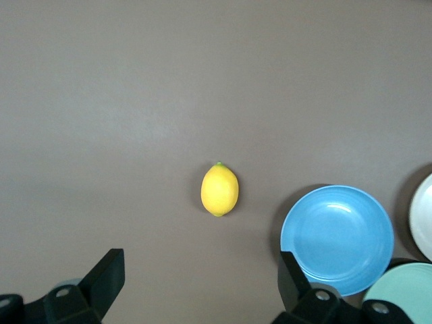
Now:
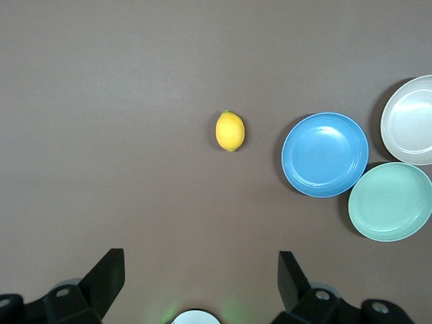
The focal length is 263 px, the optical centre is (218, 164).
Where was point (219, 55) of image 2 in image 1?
[221, 95]
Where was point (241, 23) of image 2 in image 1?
[253, 64]
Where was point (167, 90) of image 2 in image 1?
[150, 125]
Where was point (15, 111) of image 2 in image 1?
out of view
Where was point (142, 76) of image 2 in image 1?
[123, 104]
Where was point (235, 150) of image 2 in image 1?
[223, 215]
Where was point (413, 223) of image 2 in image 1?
out of view
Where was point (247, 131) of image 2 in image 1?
[241, 194]
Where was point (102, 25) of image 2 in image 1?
[87, 38]
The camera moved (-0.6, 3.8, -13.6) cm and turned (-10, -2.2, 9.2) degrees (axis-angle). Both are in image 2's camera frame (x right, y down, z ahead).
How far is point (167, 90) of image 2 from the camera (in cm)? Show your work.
In image 1: (150, 125)
Lens distortion: small
Corrected for the turn = (150, 125) rotated by (10, 2.2, -9.2) degrees = (149, 88)
Parallax in x = 149 − 167 = -18 px
Pixels from centre = 149 − 218 = -69 px
Depth = (focal length × move right − pixels from centre × move ahead) / parallax = (263 × (-0.6) − (-69) × (-13.6)) / (-18) = (-157.8 − 938.4) / (-18) = -1096.2 / (-18) = 60.9 cm
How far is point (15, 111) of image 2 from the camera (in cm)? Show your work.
In image 1: out of view, so can't triangulate
Estimated depth ≈ 63.0 cm
